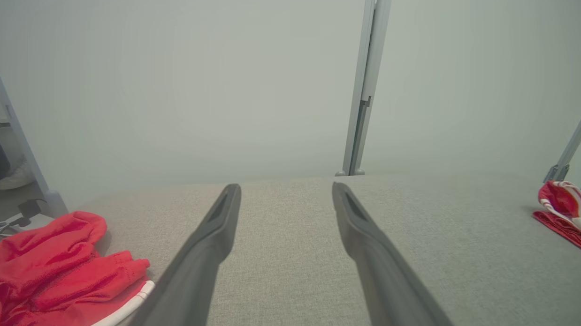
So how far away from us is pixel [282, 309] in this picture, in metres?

0.231 metres

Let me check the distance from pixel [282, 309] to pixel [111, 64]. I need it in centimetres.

71.6 centimetres

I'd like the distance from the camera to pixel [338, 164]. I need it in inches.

32.8 inches

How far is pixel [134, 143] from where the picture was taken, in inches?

26.9 inches

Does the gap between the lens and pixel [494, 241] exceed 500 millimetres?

no

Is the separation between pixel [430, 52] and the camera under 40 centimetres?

no

